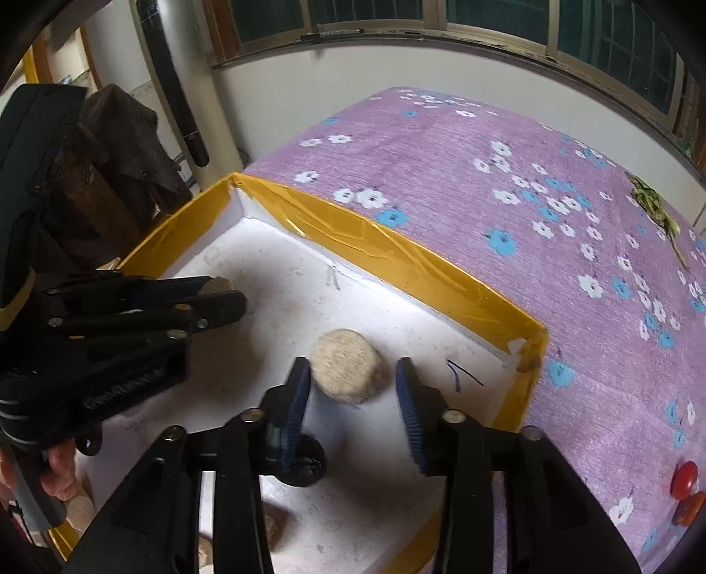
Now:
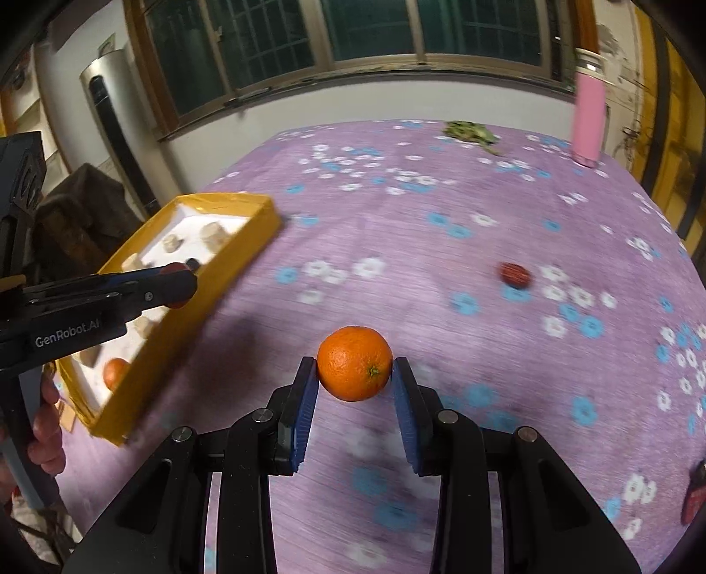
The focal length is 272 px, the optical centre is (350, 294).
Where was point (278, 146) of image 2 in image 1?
[412, 112]
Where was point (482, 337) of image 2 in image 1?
out of view
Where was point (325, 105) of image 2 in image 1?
[429, 67]
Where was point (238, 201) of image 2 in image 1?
[427, 271]
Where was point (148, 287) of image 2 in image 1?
moved
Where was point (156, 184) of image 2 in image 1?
[202, 115]
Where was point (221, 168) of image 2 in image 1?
[282, 108]
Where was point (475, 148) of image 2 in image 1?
[669, 243]
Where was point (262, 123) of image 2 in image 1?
[344, 68]
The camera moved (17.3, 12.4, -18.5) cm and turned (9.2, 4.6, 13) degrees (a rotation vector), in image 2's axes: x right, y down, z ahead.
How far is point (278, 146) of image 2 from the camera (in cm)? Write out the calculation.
In image 1: (412, 112)
Lens distortion: too large to triangulate
Depth ≈ 53.8 cm
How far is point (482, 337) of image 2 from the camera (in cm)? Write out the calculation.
In image 1: out of view, so can't triangulate
Depth ≈ 17.5 cm
